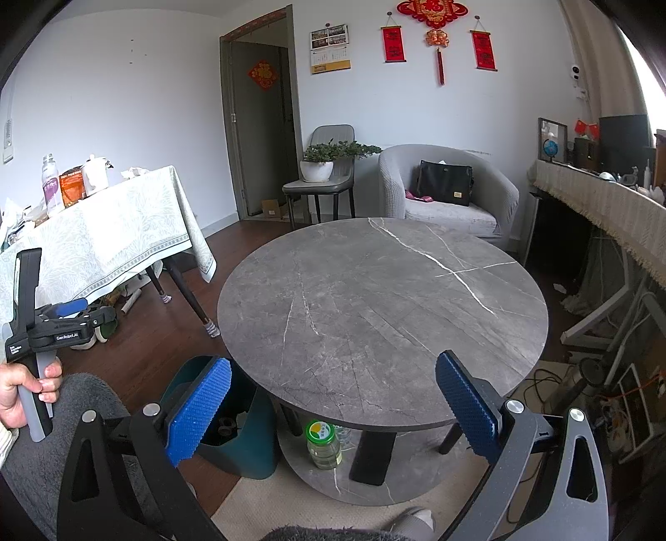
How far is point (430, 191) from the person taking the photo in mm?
1308

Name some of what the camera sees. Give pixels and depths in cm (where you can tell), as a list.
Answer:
- round table (383, 308): 29.2 cm
- clothed dining table (108, 233)
- chair (334, 185): 144.8 cm
- green lid (320, 432): 36.9 cm
- grey armchair (498, 192): 100.4 cm

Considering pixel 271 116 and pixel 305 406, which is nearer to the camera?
pixel 305 406

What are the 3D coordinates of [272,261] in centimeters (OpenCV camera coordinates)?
(-9.9, -3.2, 41.6)

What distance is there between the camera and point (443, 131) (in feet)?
4.444

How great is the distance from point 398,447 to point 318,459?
184 mm

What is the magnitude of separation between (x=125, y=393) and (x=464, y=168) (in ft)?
6.371

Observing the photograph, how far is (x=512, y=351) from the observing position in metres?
0.207

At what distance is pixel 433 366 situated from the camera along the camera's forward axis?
0.693ft

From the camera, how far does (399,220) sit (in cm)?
55.6

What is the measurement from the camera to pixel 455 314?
269 mm

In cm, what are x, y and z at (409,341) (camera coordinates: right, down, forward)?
(7.6, 6.0, 24.2)

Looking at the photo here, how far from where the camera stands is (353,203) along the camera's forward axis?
5.939 ft

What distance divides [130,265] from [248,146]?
7.072 feet

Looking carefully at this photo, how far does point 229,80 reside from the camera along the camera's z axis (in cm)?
177.6

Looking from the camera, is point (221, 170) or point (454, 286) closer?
point (454, 286)

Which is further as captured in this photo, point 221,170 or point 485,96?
point 221,170

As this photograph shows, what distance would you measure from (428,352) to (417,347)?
12 millimetres
